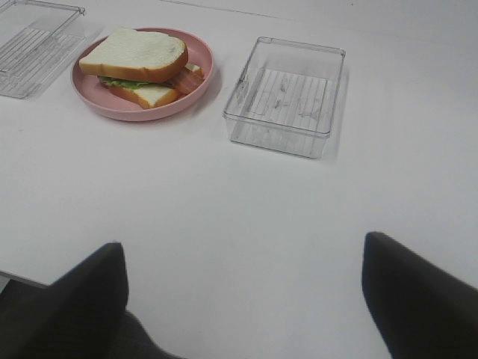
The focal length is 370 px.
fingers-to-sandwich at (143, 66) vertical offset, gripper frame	up 0.7 inches
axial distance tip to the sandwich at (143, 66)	16.4 inches
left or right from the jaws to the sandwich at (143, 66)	left
